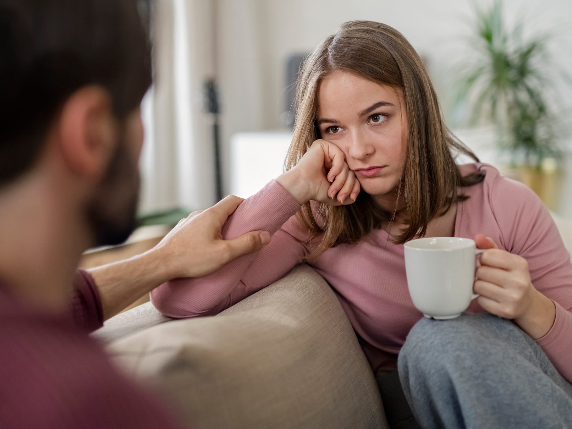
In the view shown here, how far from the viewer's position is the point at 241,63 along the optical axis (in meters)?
3.98

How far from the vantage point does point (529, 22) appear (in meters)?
3.04

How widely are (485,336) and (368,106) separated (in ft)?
1.56

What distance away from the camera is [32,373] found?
39 centimetres

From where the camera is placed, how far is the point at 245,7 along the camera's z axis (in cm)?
386

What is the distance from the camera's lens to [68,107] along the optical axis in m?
0.46

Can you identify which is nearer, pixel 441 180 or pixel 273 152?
pixel 441 180

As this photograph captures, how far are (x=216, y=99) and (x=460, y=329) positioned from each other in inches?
99.2

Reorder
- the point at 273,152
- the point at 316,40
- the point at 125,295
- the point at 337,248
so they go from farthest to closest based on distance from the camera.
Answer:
1. the point at 316,40
2. the point at 273,152
3. the point at 337,248
4. the point at 125,295

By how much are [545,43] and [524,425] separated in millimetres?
2811

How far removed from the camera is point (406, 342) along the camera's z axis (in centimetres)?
77

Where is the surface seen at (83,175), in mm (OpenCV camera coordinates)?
(-183, -36, 487)

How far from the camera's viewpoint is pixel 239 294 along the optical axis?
40.1 inches

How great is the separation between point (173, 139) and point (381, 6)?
5.48 feet

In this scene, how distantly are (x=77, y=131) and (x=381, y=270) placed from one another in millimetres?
755

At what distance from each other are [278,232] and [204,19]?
9.76 feet

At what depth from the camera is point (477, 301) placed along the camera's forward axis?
96 centimetres

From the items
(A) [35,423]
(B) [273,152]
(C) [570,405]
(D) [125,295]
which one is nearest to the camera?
(A) [35,423]

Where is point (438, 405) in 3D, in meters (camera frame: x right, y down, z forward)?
(0.20, 0.26, 0.70)

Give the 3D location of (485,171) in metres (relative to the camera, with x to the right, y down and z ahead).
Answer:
(0.43, -0.09, 1.14)

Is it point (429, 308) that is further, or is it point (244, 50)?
point (244, 50)

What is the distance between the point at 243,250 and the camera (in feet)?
3.13

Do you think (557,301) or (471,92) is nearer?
(557,301)
